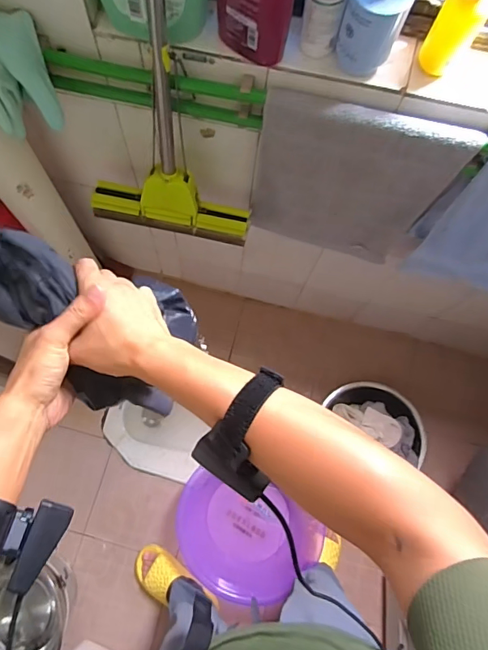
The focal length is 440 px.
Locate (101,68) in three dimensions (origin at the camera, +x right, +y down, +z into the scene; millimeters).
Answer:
(-238, -421, 726)

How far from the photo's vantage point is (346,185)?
31.21 inches

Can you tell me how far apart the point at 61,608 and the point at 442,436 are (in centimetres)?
135.7

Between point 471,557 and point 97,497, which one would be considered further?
point 97,497

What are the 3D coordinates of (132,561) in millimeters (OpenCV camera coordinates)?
(-345, 732, 1282)

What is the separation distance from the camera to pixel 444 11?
59.5cm

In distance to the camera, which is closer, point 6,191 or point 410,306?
point 6,191

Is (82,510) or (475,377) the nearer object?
(82,510)

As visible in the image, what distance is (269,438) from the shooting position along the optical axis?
315 mm

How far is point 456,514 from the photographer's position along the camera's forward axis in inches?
11.08

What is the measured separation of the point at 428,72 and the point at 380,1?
12.5 cm

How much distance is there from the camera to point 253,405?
0.32 metres

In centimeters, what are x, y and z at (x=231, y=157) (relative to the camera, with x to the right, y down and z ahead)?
(-2.8, -32.5, 87.1)

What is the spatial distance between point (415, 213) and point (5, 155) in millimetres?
755

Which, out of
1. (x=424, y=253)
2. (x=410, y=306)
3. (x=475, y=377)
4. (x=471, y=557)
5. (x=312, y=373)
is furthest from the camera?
(x=475, y=377)

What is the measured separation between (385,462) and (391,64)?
1.984 ft

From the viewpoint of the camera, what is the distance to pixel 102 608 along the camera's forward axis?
4.123 ft

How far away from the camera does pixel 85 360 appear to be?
37.9 cm

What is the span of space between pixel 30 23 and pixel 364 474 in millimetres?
761

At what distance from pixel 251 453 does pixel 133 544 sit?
1.19m

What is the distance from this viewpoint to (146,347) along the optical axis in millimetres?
355

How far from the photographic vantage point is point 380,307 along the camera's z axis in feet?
4.62

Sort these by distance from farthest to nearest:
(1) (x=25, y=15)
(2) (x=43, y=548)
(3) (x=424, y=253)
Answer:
1. (3) (x=424, y=253)
2. (1) (x=25, y=15)
3. (2) (x=43, y=548)
